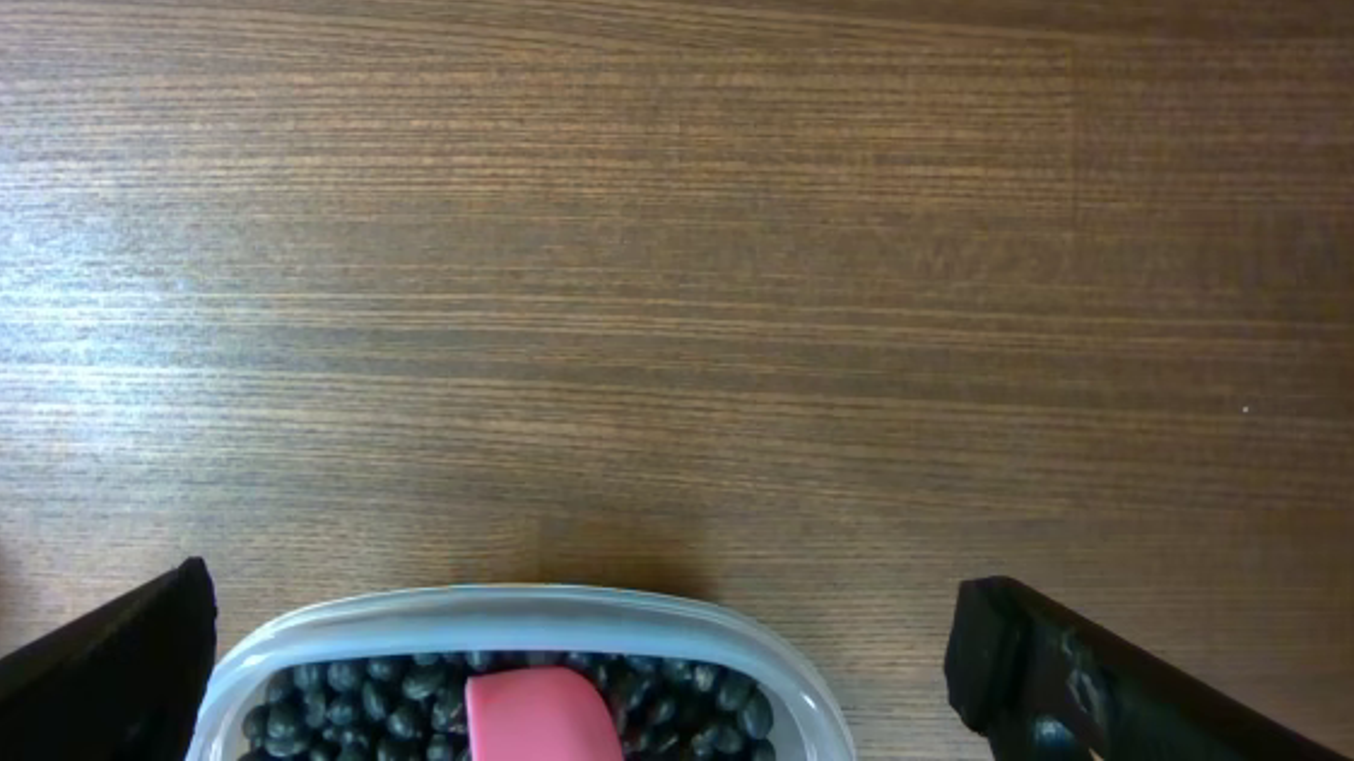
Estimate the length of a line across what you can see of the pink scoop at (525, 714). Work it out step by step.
True size ≈ 3.5 cm
Edge pixels: (468, 714), (608, 714)
Size in pixels = 608 − 468 = 140 px
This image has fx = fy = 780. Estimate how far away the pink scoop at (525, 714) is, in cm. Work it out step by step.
Depth = focal length × true size ÷ size in pixels = 780 × 3.5 ÷ 140 = 19.5 cm
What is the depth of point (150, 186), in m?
0.254
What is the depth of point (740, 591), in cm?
24.7
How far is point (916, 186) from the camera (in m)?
0.246
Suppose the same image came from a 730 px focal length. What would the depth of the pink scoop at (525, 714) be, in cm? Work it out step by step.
Depth = focal length × true size ÷ size in pixels = 730 × 3.5 ÷ 140 = 18.2 cm
